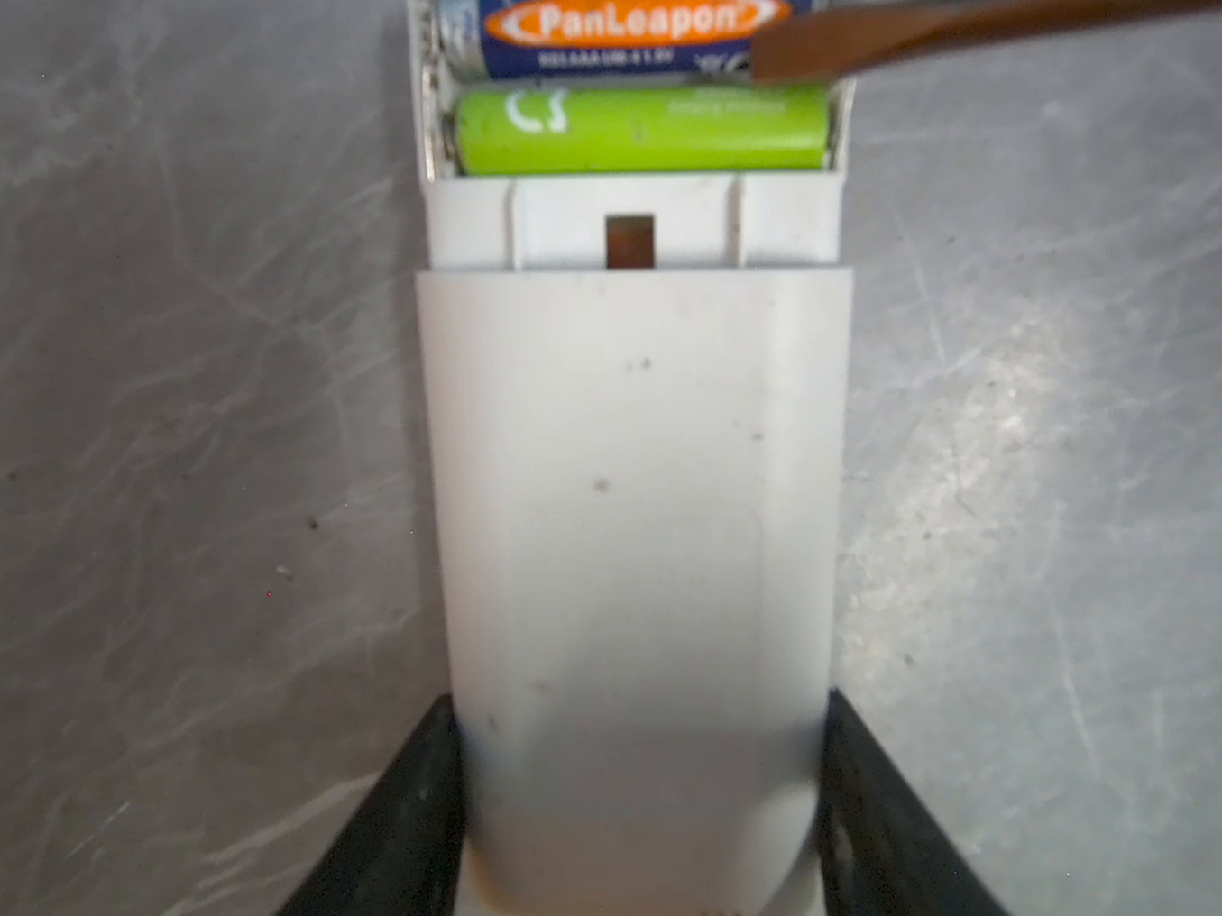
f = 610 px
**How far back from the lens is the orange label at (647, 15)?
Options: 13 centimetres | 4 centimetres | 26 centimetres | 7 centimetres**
7 centimetres

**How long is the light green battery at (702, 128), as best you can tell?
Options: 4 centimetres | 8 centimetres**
4 centimetres

